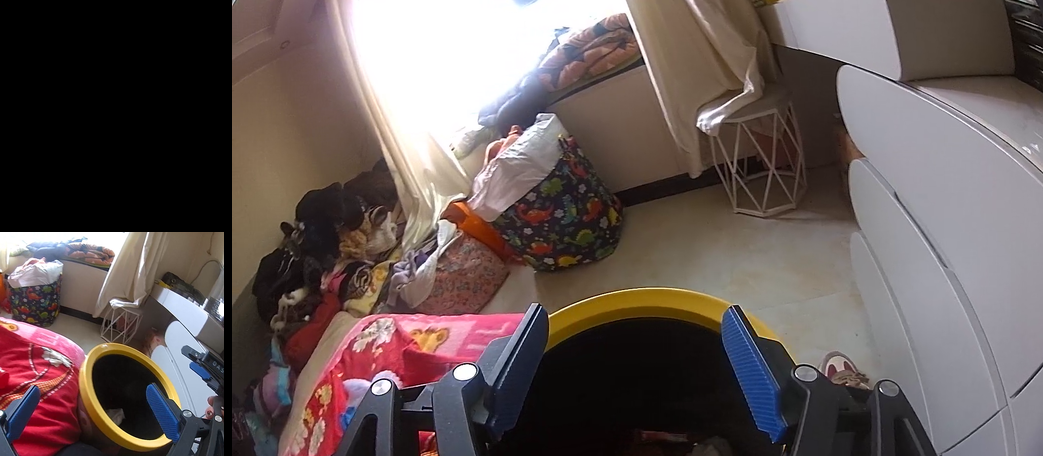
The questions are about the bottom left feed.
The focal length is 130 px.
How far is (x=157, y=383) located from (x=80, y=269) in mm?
1306

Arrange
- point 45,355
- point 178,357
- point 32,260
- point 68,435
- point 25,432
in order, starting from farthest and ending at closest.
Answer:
point 32,260, point 178,357, point 45,355, point 68,435, point 25,432

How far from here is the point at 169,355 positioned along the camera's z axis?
74.0 centimetres

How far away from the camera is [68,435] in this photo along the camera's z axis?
0.182m

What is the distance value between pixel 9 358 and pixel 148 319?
1.412 meters

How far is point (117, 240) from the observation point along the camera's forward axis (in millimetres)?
1193

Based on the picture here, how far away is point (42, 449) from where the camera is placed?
123 mm

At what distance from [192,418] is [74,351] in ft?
1.086

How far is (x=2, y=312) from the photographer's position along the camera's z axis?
104.8cm

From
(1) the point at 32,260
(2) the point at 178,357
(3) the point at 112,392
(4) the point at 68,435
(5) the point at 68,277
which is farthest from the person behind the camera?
(5) the point at 68,277

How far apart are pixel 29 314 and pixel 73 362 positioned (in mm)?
983

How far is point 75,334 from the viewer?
1.243m

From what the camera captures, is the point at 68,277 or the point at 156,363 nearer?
the point at 156,363

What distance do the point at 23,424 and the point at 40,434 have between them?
0.374ft

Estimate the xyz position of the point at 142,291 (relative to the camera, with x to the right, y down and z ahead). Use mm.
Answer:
(290, -483, 1110)

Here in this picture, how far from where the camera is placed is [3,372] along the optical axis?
150 millimetres

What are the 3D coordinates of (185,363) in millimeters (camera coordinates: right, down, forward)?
(375, 89, 583)

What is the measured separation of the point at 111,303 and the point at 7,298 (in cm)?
125.1

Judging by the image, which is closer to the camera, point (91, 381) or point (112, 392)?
point (91, 381)

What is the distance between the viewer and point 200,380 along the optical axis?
451 millimetres

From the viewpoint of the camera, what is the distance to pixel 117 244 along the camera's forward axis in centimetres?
121.0

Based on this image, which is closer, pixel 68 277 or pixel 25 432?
pixel 25 432

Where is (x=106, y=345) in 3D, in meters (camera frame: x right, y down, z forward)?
(-0.013, 0.004, 0.319)
